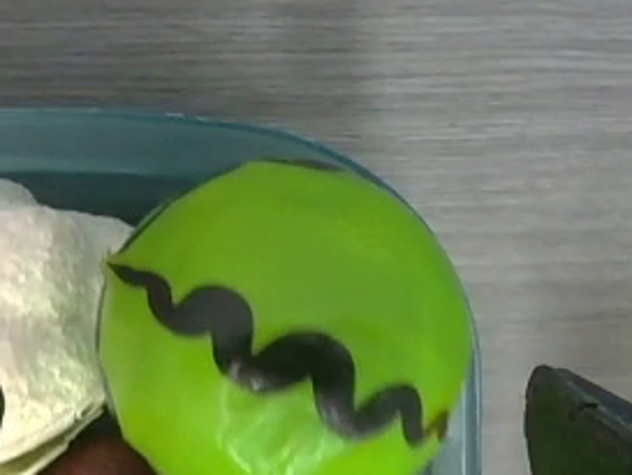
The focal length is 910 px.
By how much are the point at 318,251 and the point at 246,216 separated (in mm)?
16

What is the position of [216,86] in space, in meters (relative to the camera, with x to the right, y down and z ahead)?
(-0.033, -0.049, 0.302)

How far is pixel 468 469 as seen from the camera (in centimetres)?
25.4

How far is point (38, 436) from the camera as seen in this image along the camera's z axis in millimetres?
213

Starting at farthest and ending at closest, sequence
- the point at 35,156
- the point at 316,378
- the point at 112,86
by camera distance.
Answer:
the point at 112,86, the point at 35,156, the point at 316,378

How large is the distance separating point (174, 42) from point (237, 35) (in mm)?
21

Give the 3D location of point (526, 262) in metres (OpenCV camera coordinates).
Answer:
(0.074, 0.009, 0.326)

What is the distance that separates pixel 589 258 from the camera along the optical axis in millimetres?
329

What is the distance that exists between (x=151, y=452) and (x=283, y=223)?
0.06 meters

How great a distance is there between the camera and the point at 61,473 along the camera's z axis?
0.22 meters

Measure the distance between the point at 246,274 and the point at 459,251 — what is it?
165mm

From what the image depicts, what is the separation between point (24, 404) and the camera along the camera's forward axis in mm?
206

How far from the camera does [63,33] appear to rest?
293mm

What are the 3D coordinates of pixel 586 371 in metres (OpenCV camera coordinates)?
(0.099, 0.050, 0.337)

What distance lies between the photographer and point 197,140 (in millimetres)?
228

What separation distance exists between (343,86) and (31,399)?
152 millimetres

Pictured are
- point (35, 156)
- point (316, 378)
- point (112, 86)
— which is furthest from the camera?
point (112, 86)

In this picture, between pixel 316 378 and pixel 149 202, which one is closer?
pixel 316 378

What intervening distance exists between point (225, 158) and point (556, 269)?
14.9cm

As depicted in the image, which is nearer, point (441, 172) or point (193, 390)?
point (193, 390)

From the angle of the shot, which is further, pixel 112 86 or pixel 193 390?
pixel 112 86

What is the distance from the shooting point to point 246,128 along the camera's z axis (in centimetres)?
22.9

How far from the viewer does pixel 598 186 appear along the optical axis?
32.4cm
